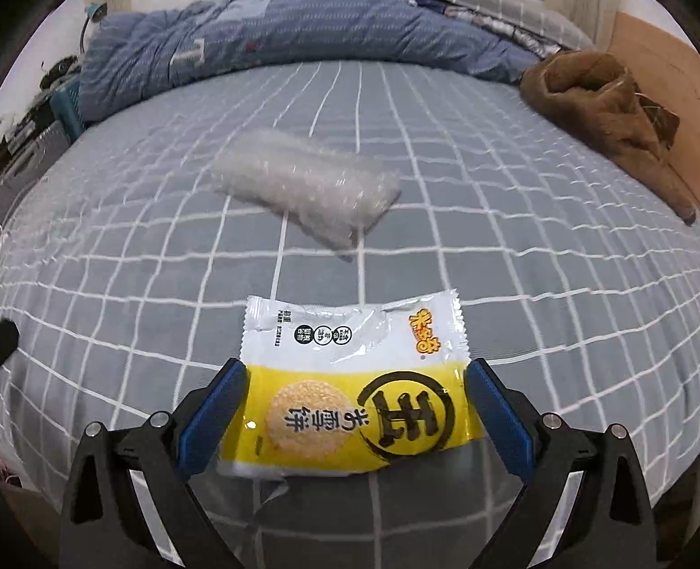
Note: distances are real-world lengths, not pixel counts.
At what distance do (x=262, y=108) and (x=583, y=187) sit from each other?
17.87 inches

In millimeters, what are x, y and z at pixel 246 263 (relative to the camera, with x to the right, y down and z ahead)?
(-64, -13, 163)

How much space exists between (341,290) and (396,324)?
0.118ft

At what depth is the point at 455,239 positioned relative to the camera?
0.560ft

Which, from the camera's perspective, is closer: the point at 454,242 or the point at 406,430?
the point at 406,430

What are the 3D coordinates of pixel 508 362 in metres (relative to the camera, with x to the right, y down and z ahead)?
(0.082, 0.041, 0.122)

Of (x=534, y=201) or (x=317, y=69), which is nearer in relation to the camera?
(x=534, y=201)

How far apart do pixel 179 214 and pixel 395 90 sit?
1.343 feet

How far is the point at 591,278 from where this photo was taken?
0.16 metres

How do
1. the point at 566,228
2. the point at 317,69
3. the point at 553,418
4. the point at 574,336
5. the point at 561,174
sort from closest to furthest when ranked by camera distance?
the point at 553,418
the point at 574,336
the point at 566,228
the point at 561,174
the point at 317,69

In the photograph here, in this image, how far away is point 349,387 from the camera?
4.48 inches

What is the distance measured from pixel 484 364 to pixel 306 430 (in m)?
0.08

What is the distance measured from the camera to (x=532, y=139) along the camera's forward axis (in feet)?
0.96

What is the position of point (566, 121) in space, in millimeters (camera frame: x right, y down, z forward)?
(417, -322, 338)

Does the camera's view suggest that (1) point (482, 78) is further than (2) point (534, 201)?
Yes

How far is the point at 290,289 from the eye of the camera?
0.15 meters

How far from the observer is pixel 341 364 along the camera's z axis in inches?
4.78

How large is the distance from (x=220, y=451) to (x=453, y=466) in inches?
3.98

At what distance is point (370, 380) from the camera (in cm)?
11.6

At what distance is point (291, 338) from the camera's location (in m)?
0.13

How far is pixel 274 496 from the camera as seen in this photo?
0.09 m

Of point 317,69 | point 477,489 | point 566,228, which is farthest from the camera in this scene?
point 317,69

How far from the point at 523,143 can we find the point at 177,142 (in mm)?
470
